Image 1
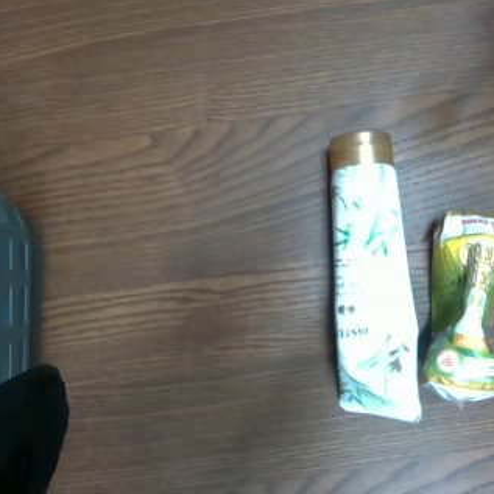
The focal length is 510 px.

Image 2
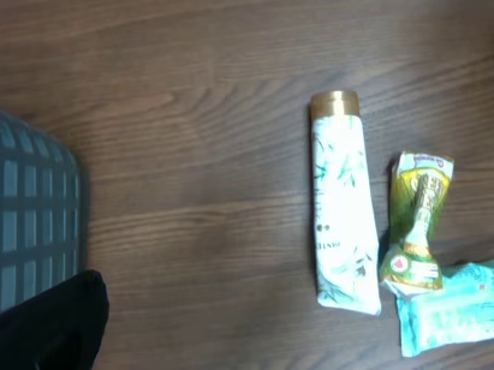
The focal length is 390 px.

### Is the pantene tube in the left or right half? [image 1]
right

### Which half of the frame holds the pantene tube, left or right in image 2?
right

